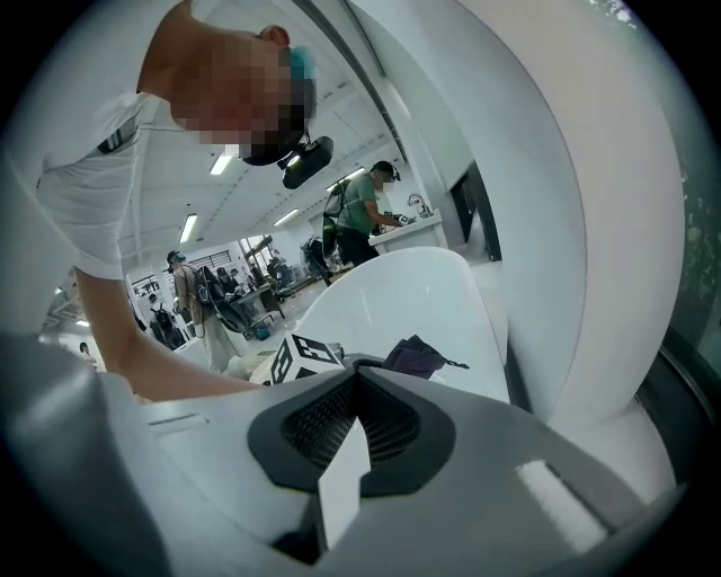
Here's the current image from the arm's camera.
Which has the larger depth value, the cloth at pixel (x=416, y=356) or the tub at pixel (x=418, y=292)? The tub
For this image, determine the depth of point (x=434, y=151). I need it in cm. 113.7 cm
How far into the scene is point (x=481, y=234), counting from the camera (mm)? 1032 mm
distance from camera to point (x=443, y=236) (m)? 1.006 m
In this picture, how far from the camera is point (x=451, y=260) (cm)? 59.4 cm
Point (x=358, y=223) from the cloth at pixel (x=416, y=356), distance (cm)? 142.2 cm
